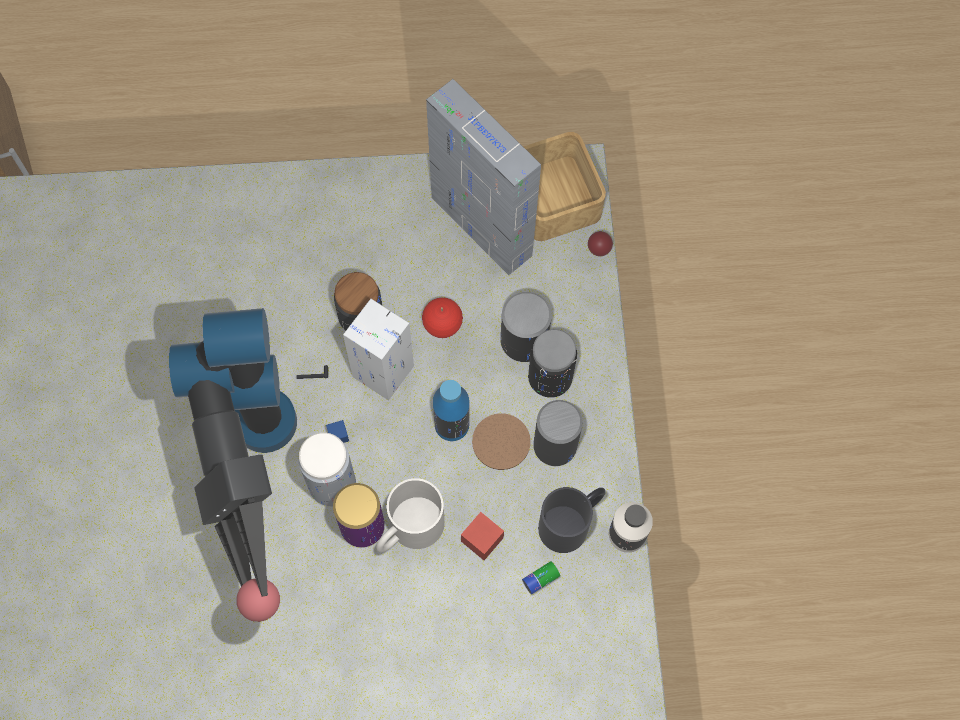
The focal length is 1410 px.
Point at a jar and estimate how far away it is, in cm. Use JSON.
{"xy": [325, 466], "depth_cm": 196.1}
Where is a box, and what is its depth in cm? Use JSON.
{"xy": [482, 176], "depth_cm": 202.3}
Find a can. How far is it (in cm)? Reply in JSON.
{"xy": [523, 324], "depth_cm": 208.4}
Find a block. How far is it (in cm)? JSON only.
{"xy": [482, 536], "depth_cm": 203.9}
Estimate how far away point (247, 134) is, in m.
3.35
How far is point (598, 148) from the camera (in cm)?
231.3
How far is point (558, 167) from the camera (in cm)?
229.6
